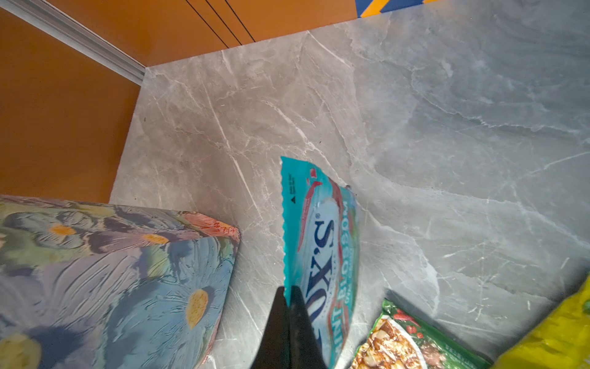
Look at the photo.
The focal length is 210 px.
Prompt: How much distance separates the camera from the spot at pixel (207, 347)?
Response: About 0.304 meters.

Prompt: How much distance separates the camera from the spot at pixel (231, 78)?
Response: About 0.435 meters.

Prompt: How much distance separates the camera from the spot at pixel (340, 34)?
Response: About 0.339 meters.

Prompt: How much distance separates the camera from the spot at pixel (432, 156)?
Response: About 0.249 meters.

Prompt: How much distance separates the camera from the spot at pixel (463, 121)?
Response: About 0.242 meters.

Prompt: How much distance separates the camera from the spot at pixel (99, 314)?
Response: About 0.154 meters.

